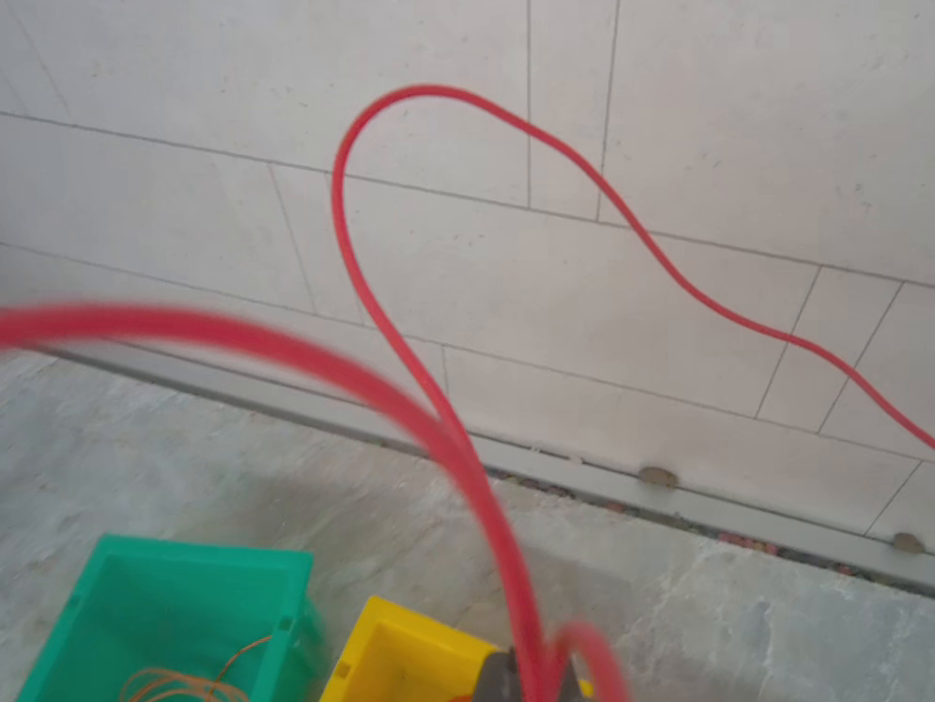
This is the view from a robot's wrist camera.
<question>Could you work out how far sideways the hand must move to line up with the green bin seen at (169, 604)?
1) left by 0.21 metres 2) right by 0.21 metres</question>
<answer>1</answer>
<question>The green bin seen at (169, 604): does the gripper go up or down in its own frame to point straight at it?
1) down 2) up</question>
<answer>1</answer>
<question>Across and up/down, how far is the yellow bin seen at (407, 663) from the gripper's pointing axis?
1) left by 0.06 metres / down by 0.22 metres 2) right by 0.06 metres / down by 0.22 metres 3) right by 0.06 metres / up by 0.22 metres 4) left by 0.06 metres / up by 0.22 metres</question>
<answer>1</answer>
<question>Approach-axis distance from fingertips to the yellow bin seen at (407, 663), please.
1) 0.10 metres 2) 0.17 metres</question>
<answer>2</answer>
